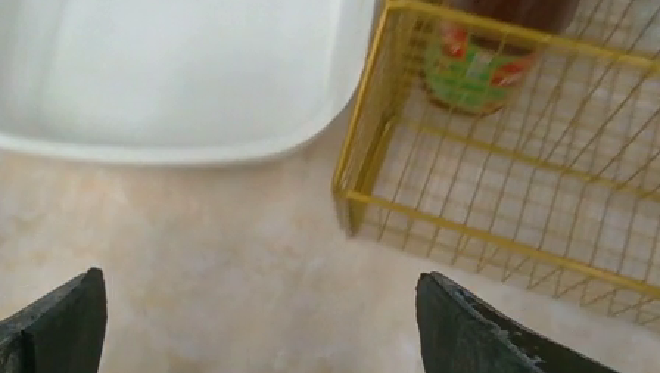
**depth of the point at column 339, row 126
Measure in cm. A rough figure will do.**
41 centimetres

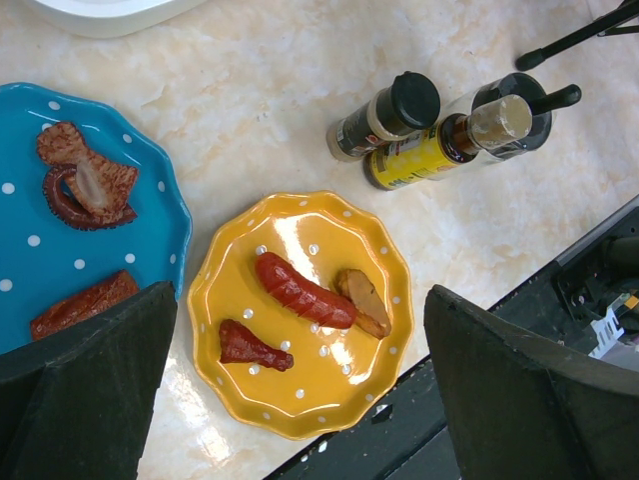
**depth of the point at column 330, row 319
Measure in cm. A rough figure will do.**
34 centimetres

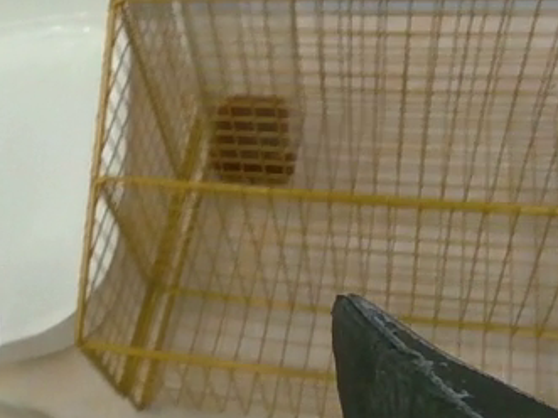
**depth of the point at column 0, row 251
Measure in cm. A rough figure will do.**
51 centimetres

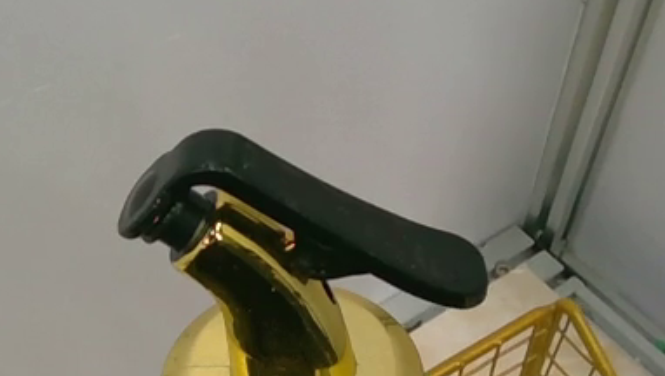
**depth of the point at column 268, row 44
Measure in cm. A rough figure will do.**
33 centimetres

